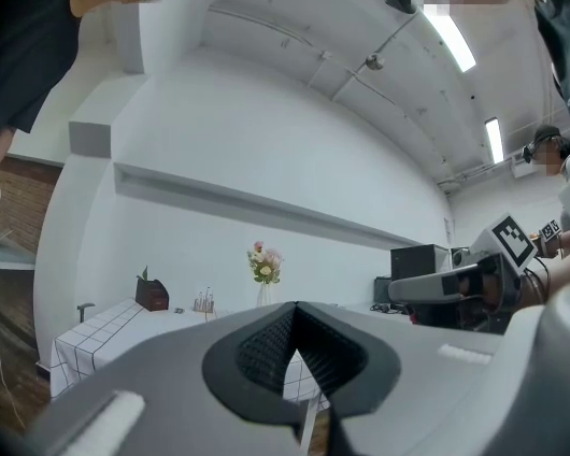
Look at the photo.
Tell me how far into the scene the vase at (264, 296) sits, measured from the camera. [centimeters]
About 62.1 centimeters
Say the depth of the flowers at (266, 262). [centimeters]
About 63.0 centimeters
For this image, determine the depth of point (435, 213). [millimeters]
About 2339 millimeters
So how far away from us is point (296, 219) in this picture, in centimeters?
About 128.9 centimeters
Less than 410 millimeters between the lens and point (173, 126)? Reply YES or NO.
NO
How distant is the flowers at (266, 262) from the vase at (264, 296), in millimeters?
About 136 millimeters
